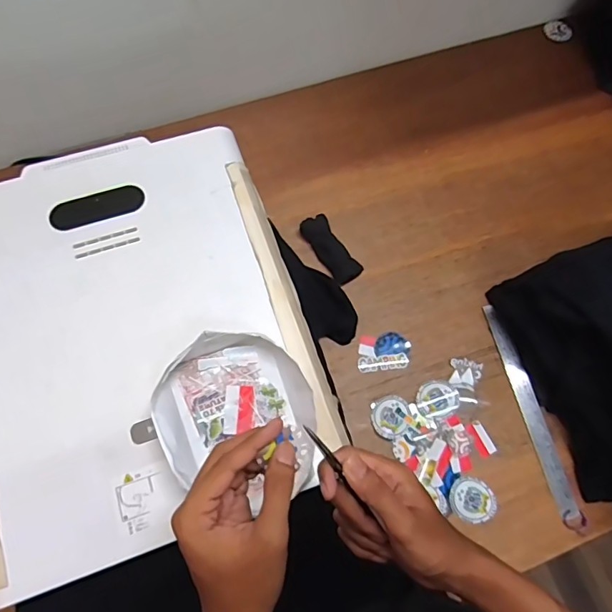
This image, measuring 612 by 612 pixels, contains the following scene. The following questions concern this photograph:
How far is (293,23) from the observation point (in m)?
1.097

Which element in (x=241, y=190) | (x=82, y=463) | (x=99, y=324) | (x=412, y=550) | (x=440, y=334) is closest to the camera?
(x=412, y=550)

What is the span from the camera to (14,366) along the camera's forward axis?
56.7cm

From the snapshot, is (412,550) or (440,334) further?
(440,334)

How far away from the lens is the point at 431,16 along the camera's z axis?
1037mm

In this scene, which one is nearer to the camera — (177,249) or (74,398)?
(74,398)

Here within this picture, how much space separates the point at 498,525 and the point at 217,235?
0.556 metres

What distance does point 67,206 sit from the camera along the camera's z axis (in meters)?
0.647

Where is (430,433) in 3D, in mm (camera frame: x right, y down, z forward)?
(185, 191, 720)

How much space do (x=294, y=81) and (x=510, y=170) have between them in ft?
1.842

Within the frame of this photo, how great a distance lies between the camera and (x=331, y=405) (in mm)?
576

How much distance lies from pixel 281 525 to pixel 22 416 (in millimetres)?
377

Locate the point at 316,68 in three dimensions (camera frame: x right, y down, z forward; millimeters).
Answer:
(25, -559, 1142)

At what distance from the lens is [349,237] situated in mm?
817

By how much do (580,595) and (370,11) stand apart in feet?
5.153

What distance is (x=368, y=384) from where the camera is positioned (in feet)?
2.461

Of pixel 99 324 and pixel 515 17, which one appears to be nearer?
pixel 99 324

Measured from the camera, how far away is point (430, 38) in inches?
41.78

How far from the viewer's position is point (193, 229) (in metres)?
0.636

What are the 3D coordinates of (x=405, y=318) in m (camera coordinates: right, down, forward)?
(0.162, 0.021, 0.789)

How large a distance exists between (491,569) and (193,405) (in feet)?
1.105

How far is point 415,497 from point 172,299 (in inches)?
14.86

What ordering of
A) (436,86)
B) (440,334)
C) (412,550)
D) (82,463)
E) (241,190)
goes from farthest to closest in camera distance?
(436,86) → (440,334) → (241,190) → (82,463) → (412,550)
